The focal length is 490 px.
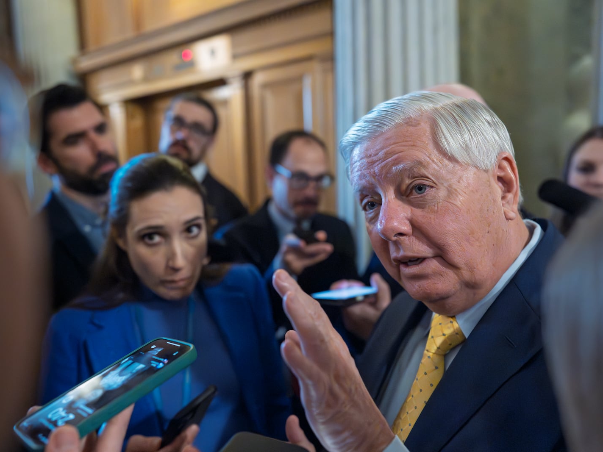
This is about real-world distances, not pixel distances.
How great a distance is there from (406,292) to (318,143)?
146cm

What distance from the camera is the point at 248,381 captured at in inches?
52.1

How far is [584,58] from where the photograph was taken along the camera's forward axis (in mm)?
2773

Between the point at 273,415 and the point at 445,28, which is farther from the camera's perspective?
the point at 445,28

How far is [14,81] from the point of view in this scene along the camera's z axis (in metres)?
0.37

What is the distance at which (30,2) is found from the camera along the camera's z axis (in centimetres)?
533

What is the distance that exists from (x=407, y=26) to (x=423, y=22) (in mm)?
88

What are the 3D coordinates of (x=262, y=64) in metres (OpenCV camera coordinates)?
(-0.33, -1.36, 4.07)

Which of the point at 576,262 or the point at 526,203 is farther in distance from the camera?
the point at 526,203

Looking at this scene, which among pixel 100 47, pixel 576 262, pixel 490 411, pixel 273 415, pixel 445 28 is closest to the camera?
pixel 576 262

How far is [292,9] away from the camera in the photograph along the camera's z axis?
370 centimetres

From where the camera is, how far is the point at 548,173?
2.92 m

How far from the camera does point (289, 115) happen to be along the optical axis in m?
4.07

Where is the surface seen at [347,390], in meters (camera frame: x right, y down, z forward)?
(0.07, 0.25, 0.75)

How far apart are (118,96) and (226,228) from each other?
345 cm

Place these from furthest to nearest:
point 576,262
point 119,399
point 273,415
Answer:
point 273,415
point 119,399
point 576,262

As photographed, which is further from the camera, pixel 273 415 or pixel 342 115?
pixel 342 115

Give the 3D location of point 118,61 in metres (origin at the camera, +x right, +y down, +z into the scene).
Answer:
(-1.93, -1.73, 5.09)

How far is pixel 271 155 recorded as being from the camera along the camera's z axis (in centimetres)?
270

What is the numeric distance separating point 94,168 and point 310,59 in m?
2.25

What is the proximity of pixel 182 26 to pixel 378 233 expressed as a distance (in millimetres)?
4060

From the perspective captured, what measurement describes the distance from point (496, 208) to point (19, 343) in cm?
91

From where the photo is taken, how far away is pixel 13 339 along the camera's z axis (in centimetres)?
34
